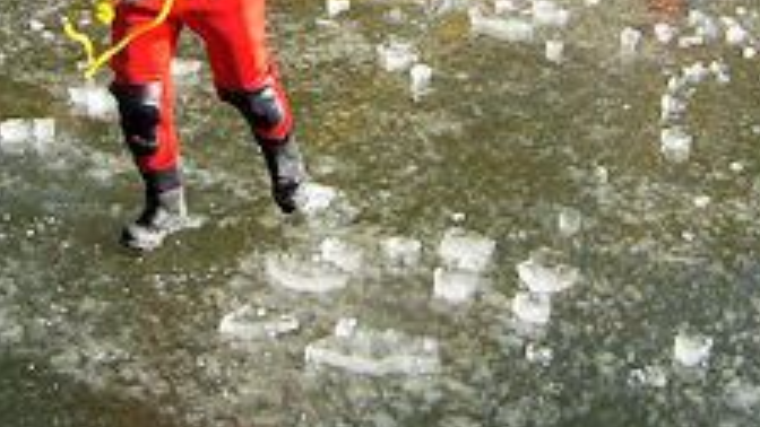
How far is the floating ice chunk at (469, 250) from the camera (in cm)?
488.3
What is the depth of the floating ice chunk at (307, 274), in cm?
465.4
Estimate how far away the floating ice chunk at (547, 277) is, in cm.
471.1
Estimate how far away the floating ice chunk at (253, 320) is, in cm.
432.0
